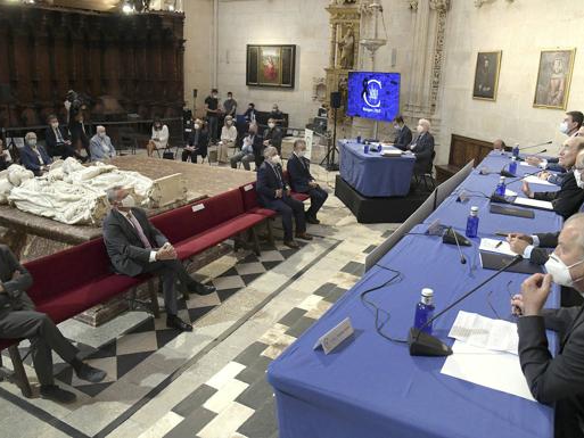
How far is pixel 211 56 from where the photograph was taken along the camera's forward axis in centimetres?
1740

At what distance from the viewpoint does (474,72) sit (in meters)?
10.9

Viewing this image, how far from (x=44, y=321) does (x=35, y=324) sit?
6 cm

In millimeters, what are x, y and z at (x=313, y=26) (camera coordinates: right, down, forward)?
(646, -5741, 15243)

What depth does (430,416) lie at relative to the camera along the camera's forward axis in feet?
6.58

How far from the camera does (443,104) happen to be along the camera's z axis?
11.8 meters

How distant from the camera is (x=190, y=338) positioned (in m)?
4.77

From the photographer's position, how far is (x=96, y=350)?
4537mm

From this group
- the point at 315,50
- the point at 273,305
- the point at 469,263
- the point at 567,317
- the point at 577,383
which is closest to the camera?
the point at 577,383

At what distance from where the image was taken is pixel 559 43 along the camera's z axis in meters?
8.91

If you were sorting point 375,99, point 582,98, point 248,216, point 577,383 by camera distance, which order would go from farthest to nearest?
1. point 375,99
2. point 582,98
3. point 248,216
4. point 577,383

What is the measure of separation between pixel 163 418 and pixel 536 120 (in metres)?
8.61

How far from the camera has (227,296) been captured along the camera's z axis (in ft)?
18.6

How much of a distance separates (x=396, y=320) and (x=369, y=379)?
59cm

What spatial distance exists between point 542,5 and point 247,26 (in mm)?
9691

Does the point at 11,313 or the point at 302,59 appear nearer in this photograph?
the point at 11,313

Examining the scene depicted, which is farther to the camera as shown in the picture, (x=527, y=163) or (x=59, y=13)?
(x=59, y=13)

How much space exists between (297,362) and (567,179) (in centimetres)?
358

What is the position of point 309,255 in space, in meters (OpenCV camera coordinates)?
(0.23, 0.50, 6.97)

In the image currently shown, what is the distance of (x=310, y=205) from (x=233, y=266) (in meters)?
2.64

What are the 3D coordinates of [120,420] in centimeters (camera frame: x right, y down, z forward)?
(-123, 144, 364)

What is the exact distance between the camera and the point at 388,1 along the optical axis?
1213 cm
